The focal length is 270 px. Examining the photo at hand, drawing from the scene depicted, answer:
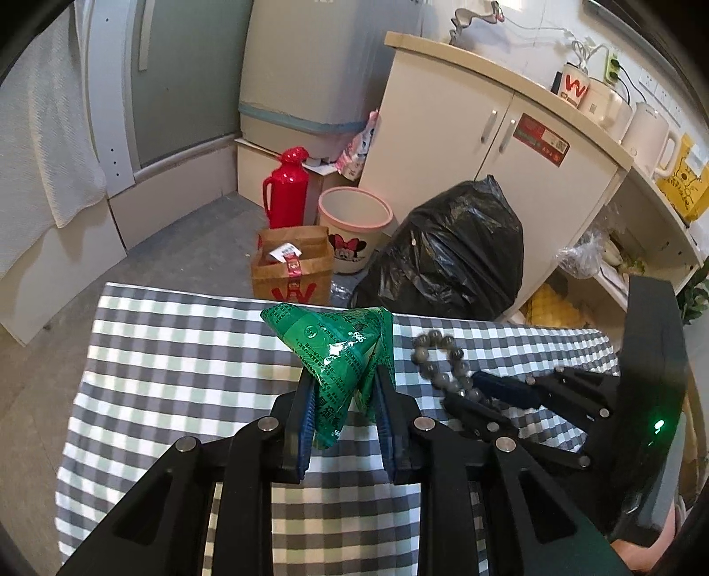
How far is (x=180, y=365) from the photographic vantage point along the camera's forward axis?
0.14 m

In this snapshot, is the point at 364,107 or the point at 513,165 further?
the point at 364,107

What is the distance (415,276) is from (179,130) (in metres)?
0.97

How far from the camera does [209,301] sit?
171 mm

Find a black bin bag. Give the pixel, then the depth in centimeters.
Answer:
(448, 252), 65.8 centimeters

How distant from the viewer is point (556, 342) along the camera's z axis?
0.743 ft

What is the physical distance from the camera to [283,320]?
0.11 meters

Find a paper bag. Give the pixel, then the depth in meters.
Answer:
[293, 270], 0.591 meters

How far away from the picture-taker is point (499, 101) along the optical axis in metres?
0.46

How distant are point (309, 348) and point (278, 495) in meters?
0.09

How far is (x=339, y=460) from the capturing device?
13.8 cm

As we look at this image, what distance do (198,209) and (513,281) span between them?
1.21m

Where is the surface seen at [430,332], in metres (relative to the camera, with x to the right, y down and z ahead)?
(0.067, 0.022, 0.206)

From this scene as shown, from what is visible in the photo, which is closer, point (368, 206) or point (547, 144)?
point (547, 144)

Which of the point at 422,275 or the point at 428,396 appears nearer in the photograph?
the point at 428,396

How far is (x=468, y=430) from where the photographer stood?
148mm

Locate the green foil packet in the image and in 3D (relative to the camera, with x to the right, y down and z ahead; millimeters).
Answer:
(336, 350), at (-3, 17, 102)

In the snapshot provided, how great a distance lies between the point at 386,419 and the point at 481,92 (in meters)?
0.78

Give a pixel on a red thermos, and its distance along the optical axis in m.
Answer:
(285, 185), 0.747 m

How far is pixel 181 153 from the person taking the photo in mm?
777

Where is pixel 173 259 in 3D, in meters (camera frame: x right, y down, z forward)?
(-0.613, -0.162, 0.839)
